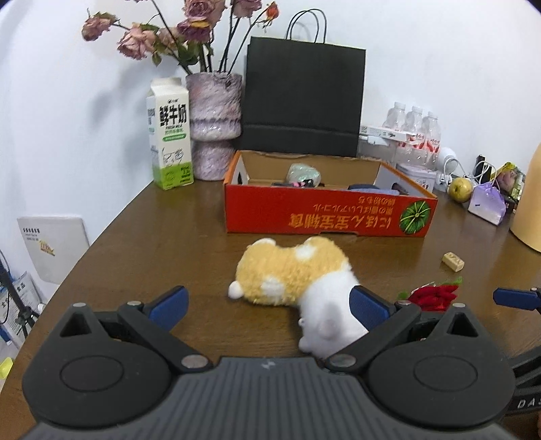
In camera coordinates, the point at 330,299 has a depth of 18 centimeters.
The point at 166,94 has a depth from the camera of 41 centimeters.
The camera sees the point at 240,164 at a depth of 48 centimeters.
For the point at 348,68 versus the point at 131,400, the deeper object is the point at 348,68.
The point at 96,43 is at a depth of 44 centimeters.
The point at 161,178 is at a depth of 48 centimeters.
